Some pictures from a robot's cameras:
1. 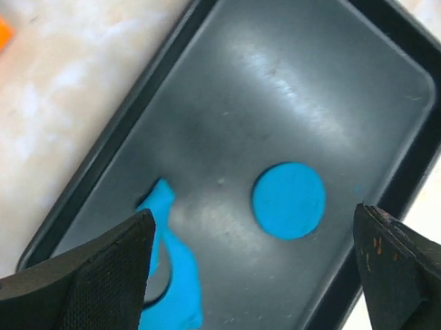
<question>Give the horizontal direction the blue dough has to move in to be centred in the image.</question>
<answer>left</answer>
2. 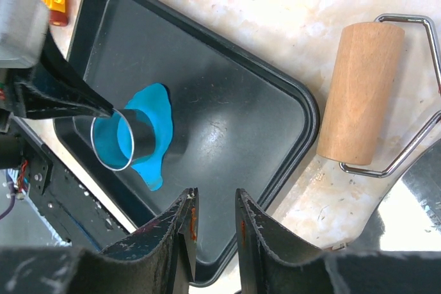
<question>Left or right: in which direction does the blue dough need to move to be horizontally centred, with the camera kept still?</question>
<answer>right</answer>
